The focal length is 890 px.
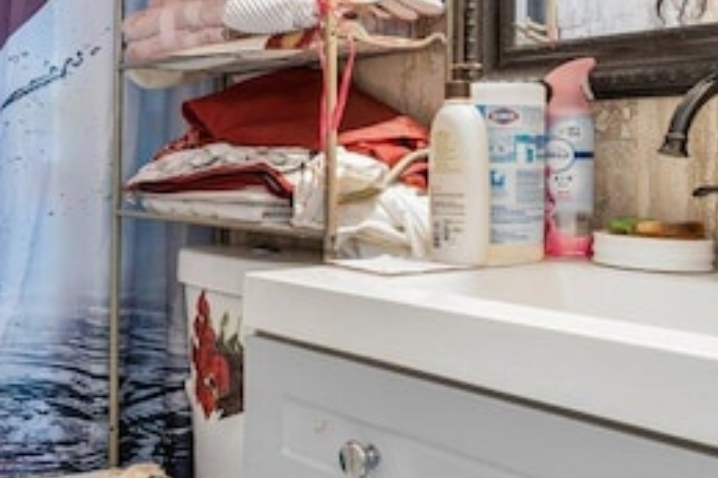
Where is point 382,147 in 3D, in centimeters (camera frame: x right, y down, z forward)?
(3, -14, 130)

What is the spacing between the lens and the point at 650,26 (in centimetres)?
112

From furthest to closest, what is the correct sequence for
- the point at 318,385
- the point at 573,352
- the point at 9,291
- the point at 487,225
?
1. the point at 9,291
2. the point at 487,225
3. the point at 318,385
4. the point at 573,352

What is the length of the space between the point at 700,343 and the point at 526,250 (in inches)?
17.9

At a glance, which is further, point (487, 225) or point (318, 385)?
point (487, 225)

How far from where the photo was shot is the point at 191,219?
1422 millimetres

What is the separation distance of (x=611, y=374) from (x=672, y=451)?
6 cm

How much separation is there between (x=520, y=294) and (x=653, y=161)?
25cm

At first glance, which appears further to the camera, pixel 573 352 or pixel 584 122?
pixel 584 122

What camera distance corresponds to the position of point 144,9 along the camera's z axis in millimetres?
1572

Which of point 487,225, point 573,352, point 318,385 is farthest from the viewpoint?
point 487,225

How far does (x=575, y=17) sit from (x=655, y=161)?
8.4 inches

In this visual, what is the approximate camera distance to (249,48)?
4.38ft

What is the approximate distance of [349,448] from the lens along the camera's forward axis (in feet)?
2.78

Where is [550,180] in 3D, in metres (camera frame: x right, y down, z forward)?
(0.23, -0.08, 1.14)

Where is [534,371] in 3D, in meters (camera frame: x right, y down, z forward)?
(0.13, 0.10, 0.70)

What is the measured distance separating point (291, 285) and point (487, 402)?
254 mm

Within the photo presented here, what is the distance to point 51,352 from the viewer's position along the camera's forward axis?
1644mm

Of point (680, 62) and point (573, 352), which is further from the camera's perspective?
point (680, 62)

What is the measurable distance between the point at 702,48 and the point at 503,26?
0.93 ft

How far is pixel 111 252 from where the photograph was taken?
169 cm

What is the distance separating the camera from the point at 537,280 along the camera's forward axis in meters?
1.07

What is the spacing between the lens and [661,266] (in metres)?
1.04
